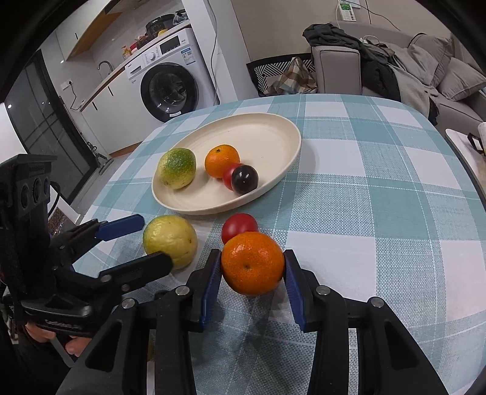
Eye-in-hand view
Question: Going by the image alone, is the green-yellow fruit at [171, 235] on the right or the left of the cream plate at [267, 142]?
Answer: left

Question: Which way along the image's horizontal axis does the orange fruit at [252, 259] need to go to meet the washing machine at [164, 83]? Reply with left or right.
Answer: left

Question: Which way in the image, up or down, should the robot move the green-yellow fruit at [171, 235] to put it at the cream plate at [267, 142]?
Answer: up

